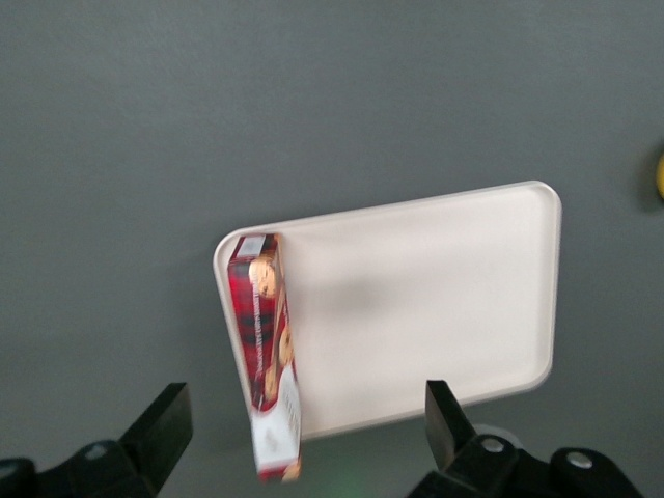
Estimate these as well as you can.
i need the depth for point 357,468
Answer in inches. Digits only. 19.5
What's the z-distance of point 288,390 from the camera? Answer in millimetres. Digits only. 352
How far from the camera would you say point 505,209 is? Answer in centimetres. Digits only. 41.0
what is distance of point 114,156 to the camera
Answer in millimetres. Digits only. 343
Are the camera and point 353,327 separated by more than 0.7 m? No
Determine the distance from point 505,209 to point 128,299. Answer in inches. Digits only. 15.2
